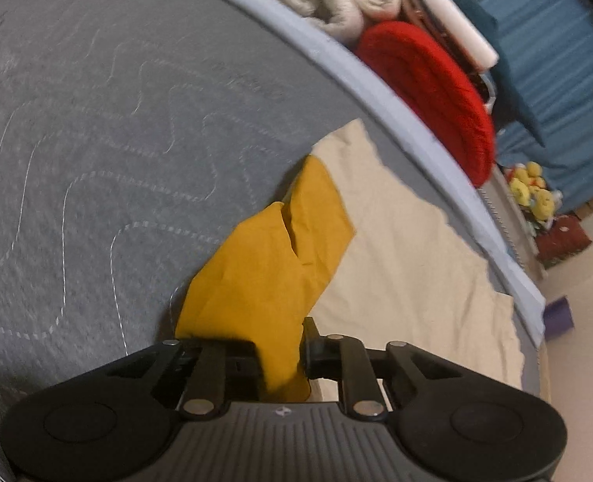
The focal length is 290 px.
farther from camera (the spot at (280, 419) vs the spot at (468, 75)) ... spot at (468, 75)
distance between the spot at (452, 467) and the spot at (393, 30) (cm) ... 84.0
the spot at (452, 467) z-depth (cm) ... 3.6
d(the spot at (212, 438), the spot at (280, 419)) (cm) ... 1.6
far object the spot at (393, 30) vs the spot at (212, 438) ... spot at (393, 30)
camera-to-spot at (504, 208) distance (cm) ... 117.5
direct distance the spot at (504, 208)–the spot at (220, 447) (cm) ... 156.6
